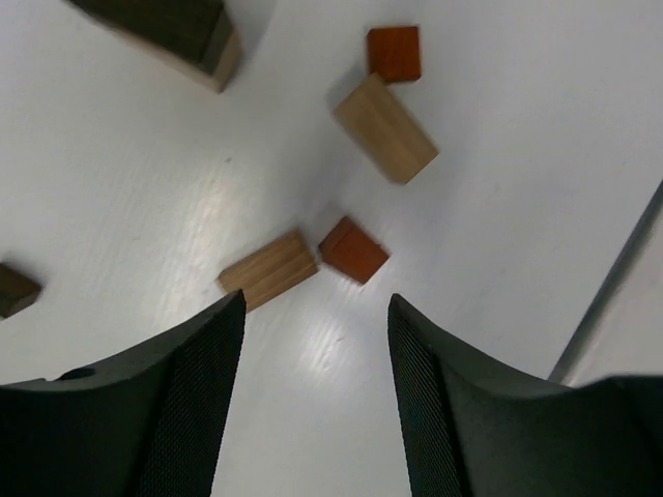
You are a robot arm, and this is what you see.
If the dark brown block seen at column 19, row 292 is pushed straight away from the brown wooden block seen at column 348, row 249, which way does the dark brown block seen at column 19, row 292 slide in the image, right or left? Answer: left
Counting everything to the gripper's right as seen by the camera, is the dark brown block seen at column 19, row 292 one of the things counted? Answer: no
